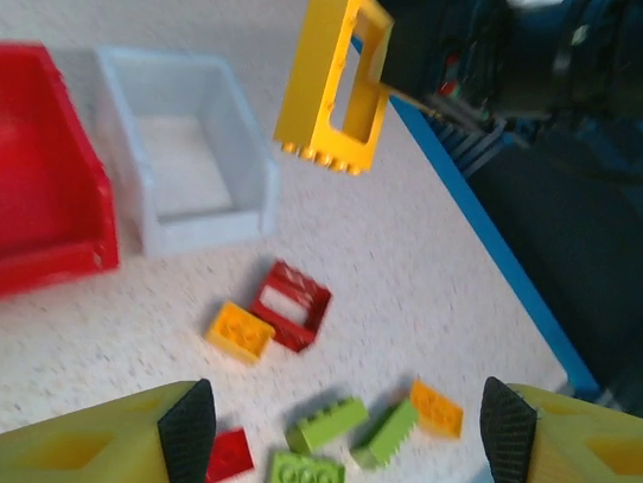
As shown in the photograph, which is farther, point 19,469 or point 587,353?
point 587,353

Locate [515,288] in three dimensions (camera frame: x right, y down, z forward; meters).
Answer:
(0.274, 0.067, 0.638)

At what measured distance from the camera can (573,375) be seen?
612 mm

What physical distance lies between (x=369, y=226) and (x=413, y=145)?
0.20 m

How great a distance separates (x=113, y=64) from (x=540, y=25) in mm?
334

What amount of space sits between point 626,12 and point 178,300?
1.178 ft

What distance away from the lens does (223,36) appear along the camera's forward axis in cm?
59.9

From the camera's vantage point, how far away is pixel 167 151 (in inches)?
18.42

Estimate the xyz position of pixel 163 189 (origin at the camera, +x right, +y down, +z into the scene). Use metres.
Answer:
(-0.150, -0.050, 0.444)

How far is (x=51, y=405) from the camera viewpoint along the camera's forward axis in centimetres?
32.0

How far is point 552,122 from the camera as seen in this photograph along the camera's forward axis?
23.0 centimetres

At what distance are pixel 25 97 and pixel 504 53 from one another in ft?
1.21

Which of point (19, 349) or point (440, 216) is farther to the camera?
point (440, 216)

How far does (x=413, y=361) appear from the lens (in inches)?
19.05

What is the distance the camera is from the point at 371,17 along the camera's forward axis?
267 millimetres

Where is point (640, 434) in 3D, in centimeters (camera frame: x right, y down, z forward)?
(4.7, 2.9, 6.6)

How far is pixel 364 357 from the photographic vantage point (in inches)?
18.04

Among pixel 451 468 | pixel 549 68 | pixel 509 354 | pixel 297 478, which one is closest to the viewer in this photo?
pixel 549 68

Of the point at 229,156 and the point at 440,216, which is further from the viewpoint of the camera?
the point at 440,216

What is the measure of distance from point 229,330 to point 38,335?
0.444ft

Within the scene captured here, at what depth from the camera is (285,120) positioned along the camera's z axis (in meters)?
0.27

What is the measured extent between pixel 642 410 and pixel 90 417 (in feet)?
2.36

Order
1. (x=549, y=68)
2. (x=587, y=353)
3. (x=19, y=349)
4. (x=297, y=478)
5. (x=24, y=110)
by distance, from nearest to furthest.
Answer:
(x=549, y=68) → (x=19, y=349) → (x=297, y=478) → (x=24, y=110) → (x=587, y=353)
